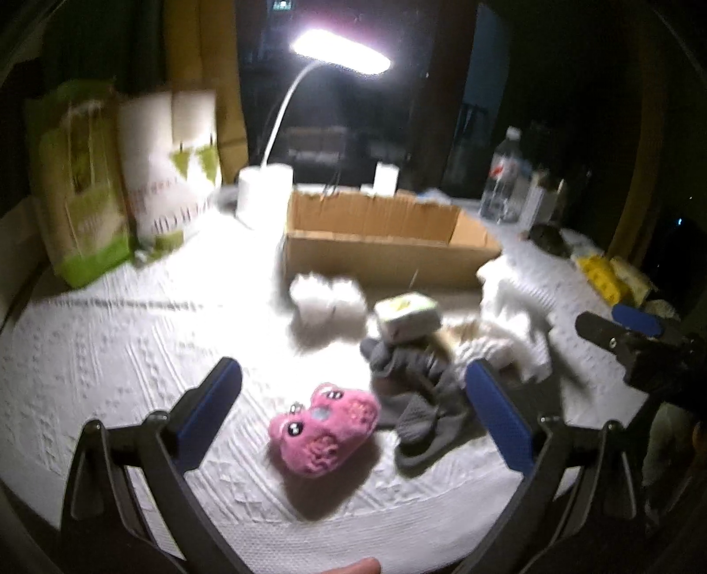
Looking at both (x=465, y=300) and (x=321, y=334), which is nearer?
(x=321, y=334)

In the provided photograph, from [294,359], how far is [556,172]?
80.6cm

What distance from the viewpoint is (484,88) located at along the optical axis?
1.624 ft

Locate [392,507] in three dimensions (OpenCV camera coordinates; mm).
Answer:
(28, 149, 134)

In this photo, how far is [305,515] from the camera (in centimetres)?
12.3

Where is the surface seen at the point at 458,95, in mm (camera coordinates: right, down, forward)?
(255, -452, 491)

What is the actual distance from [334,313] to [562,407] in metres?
0.266

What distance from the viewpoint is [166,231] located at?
0.953 ft

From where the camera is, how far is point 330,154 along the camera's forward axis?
0.501 metres

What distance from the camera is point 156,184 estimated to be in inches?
9.70

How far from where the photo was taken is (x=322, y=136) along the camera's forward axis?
478mm

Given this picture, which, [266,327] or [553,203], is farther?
[553,203]

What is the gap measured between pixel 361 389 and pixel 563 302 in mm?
373

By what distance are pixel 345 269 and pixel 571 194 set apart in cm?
72.2

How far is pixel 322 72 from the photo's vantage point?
1.293 ft

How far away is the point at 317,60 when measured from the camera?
250 millimetres

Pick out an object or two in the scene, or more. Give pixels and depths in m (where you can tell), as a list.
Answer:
- small white wrapped packet (409, 314): 0.210 m
- white textured tablecloth (111, 353)
- fluffy white puff (329, 300): 0.244 m
- fuzzy pink plush toy (325, 431): 0.145 m
- open brown cardboard box (376, 247): 0.266 m
- crumpled grey sock (416, 398): 0.191 m

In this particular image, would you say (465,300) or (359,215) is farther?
(359,215)
